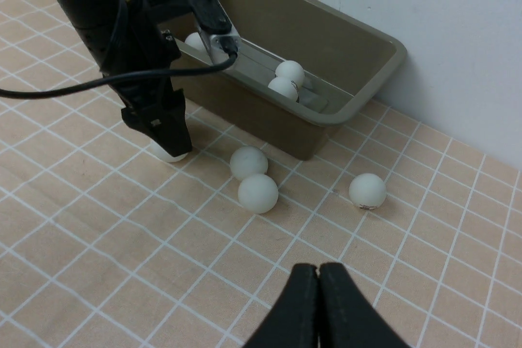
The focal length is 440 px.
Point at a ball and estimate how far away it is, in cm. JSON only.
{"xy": [366, 189], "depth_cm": 45.6}
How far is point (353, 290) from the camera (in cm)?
9.7
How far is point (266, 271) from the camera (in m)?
0.402
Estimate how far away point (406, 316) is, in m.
0.401
